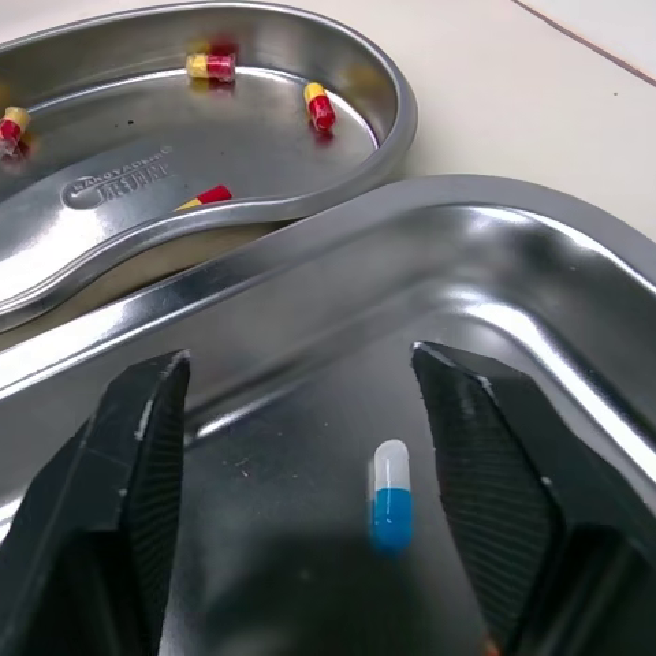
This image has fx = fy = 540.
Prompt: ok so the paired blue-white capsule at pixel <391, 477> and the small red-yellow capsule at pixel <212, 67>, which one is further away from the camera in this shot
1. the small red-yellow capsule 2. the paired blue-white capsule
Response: 1

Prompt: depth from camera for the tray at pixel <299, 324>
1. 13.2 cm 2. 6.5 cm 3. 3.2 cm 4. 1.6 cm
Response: 1

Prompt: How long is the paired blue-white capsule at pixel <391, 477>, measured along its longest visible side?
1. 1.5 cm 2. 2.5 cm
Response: 2

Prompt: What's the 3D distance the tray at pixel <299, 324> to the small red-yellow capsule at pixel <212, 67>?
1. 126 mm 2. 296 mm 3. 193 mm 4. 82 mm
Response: 1

